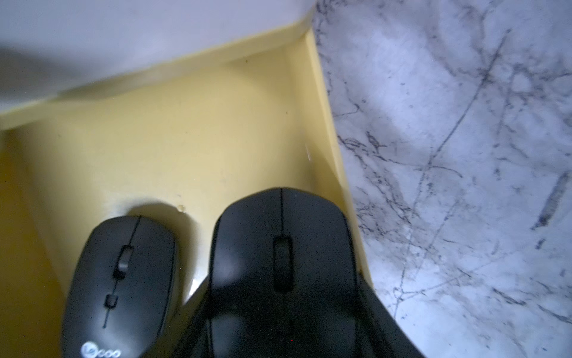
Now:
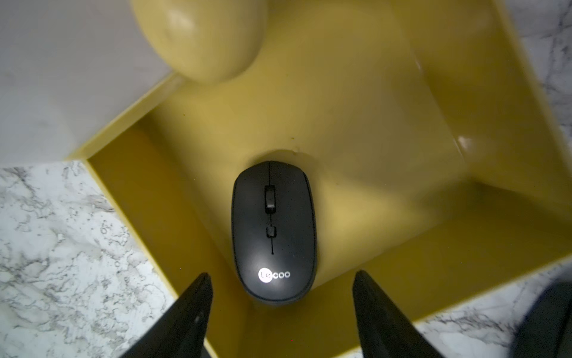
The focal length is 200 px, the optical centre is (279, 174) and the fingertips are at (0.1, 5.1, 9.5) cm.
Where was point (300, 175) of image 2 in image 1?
[168, 241]
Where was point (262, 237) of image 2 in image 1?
[99, 305]
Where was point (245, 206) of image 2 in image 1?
[93, 265]
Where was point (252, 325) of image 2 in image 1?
out of view
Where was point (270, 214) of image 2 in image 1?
[117, 280]
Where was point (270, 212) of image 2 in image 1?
[118, 277]
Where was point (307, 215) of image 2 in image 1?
[162, 288]
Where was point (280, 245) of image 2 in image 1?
[117, 318]
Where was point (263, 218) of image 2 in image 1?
[107, 283]
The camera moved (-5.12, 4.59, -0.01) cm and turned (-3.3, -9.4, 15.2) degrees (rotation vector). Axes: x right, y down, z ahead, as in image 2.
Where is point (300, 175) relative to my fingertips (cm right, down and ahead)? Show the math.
Same point in image 1: (168, 241)
Lens distortion: small
Corrected for the turn = (168, 241) rotated by (3.3, 9.4, -15.2) degrees = (227, 245)
Disparity in x = 227 − 300 = -73 px
Pixels from centre = 227 − 279 = -52 px
Depth = (focal length × move right − pixels from centre × move ahead) / disparity = (200 × (-5.12) − (-52) × (-0.01)) / (-73) = (-1024 − 0.52) / (-73) = -1024.52 / (-73) = 14.0 cm
Right of the camera = (x − centre x) × depth / focal length = (300 − 279) × 14.0 / 200 = 1.5 cm
Down from the camera = (y − centre y) × depth / focal length = (175 − 174) × 14.0 / 200 = 0.1 cm
From the fingertips = (right, down, depth) − fingertips = (1.5, 0.1, 14.0) − (0.1, 5.1, 9.5) = (1.4, -5.0, 4.5) cm
Between the fingers? no
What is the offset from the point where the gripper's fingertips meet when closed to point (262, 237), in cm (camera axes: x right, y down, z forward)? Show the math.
Same point in image 1: (99, 305)
Lens distortion: small
Corrected for the turn = (99, 305) rotated by (3.3, 9.4, -15.2) degrees = (188, 309)
Disparity in x = 188 − 262 = -74 px
Pixels from centre = 188 − 279 = -91 px
Depth = (focal length × move right − pixels from centre × move ahead) / disparity = (200 × (-5.12) − (-91) × (-0.01)) / (-74) = (-1024 − 0.91) / (-74) = -1024.91 / (-74) = 13.9 cm
Right of the camera ≈ -1.1 cm
Down from the camera ≈ 4.0 cm
From the fingertips = (right, down, depth) − fingertips = (-1.1, 4.0, 13.9) − (0.1, 5.1, 9.5) = (-1.2, -1.1, 4.4) cm
Between the fingers? no
